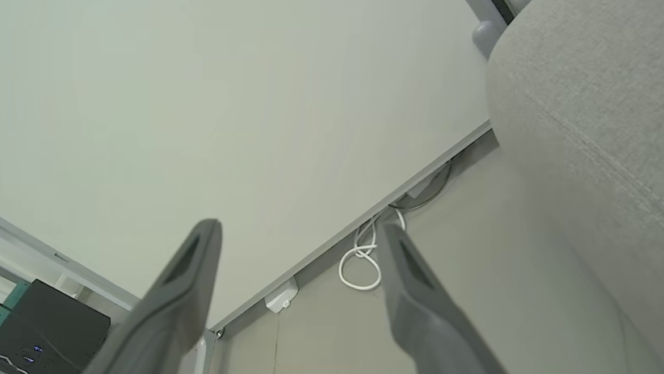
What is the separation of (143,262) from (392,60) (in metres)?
0.711

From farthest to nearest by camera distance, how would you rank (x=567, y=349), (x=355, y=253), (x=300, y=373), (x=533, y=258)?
(x=355, y=253)
(x=300, y=373)
(x=533, y=258)
(x=567, y=349)

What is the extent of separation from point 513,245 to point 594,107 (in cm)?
44.4

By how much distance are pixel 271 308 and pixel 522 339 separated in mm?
631

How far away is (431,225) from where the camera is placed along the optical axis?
82.7cm

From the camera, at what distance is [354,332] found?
0.782m

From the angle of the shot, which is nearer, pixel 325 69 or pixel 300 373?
pixel 325 69

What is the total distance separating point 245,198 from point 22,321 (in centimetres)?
157.0

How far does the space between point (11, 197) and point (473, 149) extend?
0.999m

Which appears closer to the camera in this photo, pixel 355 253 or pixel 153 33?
pixel 153 33

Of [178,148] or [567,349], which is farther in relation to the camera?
[178,148]

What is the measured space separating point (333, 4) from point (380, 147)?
27.4 cm

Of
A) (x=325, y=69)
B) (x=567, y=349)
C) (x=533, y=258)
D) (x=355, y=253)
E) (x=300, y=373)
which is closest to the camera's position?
(x=567, y=349)

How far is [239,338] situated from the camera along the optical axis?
1.068m

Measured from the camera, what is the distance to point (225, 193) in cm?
82.0

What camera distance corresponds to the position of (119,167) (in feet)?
2.520

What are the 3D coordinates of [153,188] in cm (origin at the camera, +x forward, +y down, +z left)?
(79.9, 0.3, 37.0)

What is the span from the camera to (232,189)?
32.19 inches

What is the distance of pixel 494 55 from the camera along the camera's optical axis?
1.382ft

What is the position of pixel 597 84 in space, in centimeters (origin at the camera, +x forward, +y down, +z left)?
(27.1, -6.7, -17.2)

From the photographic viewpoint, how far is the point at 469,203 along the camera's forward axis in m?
0.795

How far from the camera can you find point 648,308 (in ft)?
0.751

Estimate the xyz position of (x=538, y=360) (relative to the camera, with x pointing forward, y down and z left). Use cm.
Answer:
(52.1, 22.9, -27.1)
